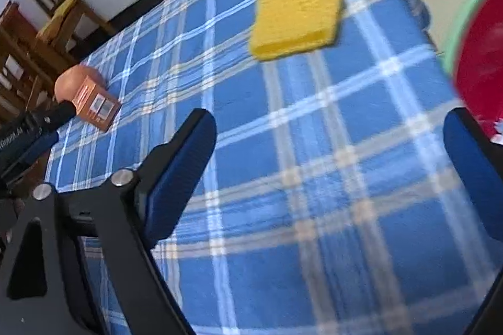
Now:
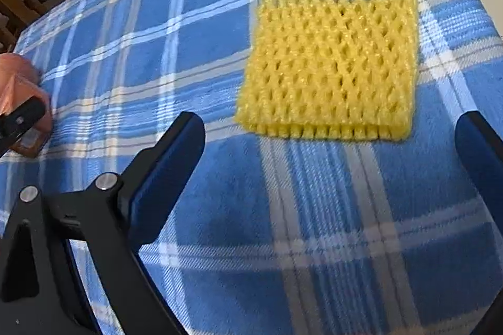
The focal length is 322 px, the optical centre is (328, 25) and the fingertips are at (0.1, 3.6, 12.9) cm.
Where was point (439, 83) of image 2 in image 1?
[355, 15]
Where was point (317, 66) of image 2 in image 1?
[290, 19]
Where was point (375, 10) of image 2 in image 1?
out of view
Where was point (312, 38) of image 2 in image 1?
[287, 5]
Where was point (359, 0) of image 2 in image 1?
out of view
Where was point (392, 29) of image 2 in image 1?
out of view
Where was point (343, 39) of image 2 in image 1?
[303, 3]
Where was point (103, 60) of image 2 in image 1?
[162, 55]
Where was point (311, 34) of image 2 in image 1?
[286, 3]
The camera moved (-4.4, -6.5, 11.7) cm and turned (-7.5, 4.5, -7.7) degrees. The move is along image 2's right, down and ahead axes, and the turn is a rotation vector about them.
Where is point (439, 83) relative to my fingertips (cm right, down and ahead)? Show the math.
Match in image 1: (355, 15)
Lens distortion: small
With the camera's turn undone = (355, 15) rotated by (7.5, -4.5, 7.7) degrees = (334, -25)
Shift in y = -25 - 83 = -108 px
Pixels from centre = -25 - 25 = -50 px
Depth = (focal length * move down - pixels from centre * move ahead) / shift = (322 * (-6.5) - (-50) * 11.7) / (-108) = (-2093 - (-585)) / (-108) = -1508 / (-108) = 14.0 cm
Right of the camera ≈ 5.1 cm
Down from the camera ≈ 2.6 cm
Offset = (right, down, depth) - fingertips = (5.1, 2.6, 14.0) - (0.1, 3.6, 12.9) = (5.0, -1.0, 1.1) cm
Between the fingers? maybe
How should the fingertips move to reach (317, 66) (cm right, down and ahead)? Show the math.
Match in image 1: (290, 19)
Lens distortion: small
With the camera's turn undone = (290, 19) rotated by (7.5, -4.5, 7.7) degrees = (268, -31)
Shift in y = -31 - 66 = -97 px
Pixels from centre = -31 - 25 = -56 px
Depth = (focal length * move down - pixels from centre * move ahead) / shift = (322 * (-6.5) - (-56) * 11.7) / (-97) = (-2093 - (-655.2)) / (-97) = -1437.8 / (-97) = 14.8 cm
Right of the camera = (x - centre x) * depth / focal length = (317 - 328) * 14.8 / 322 = -0.5 cm
Down from the camera = (y - centre y) * depth / focal length = (66 - 25) * 14.8 / 322 = 1.9 cm
Offset = (right, down, depth) - fingertips = (-0.5, 1.9, 14.8) - (0.1, 3.6, 12.9) = (-0.6, -1.7, 1.9) cm
Between the fingers? no
